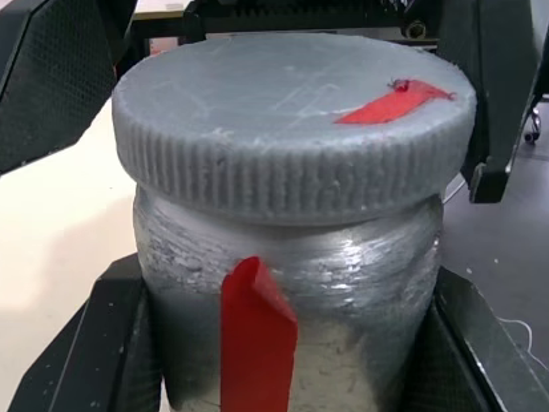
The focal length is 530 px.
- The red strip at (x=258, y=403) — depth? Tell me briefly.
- The red strip at (x=258, y=403) lies at roughly 68mm from the camera.
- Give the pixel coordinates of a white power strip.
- I can't find the white power strip in this picture.
